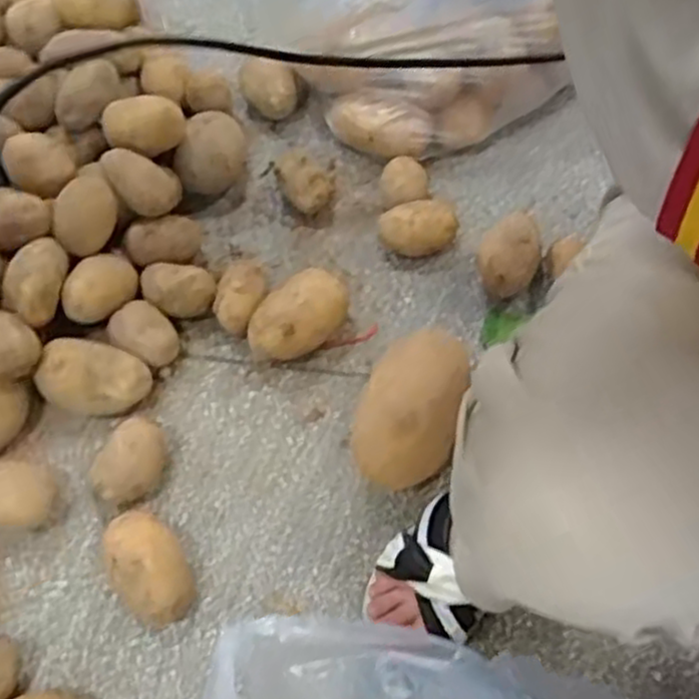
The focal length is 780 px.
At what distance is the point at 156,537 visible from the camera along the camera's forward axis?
697 millimetres

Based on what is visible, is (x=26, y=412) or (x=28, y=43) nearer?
(x=26, y=412)

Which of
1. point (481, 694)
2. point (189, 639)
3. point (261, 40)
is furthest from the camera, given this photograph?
point (261, 40)

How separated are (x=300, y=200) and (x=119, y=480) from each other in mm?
368

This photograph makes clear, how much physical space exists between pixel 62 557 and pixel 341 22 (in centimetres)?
63.2

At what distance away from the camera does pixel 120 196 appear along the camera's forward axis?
833mm

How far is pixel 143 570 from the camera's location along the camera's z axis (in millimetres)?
677

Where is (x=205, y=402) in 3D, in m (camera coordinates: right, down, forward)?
(-0.149, 0.055, 0.802)

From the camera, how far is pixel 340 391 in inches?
31.71

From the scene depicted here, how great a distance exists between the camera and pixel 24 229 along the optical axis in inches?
31.05

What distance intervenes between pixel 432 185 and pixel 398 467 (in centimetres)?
38.0

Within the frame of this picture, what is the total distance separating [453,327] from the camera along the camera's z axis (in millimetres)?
839

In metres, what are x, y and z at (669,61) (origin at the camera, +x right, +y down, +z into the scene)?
(0.089, -0.080, 0.217)

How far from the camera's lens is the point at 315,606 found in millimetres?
702

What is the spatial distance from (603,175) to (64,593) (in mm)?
737

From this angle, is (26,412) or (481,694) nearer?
(481,694)

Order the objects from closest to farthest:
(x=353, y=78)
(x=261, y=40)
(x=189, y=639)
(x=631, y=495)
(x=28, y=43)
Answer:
(x=631, y=495), (x=189, y=639), (x=353, y=78), (x=28, y=43), (x=261, y=40)

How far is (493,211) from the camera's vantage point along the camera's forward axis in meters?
0.902

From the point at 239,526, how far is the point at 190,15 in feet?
2.280

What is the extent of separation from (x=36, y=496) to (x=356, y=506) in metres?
0.297

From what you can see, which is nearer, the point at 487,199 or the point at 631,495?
the point at 631,495

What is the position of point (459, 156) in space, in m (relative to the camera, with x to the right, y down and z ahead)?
(0.132, -0.230, 0.935)

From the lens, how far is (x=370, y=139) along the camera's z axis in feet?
2.977
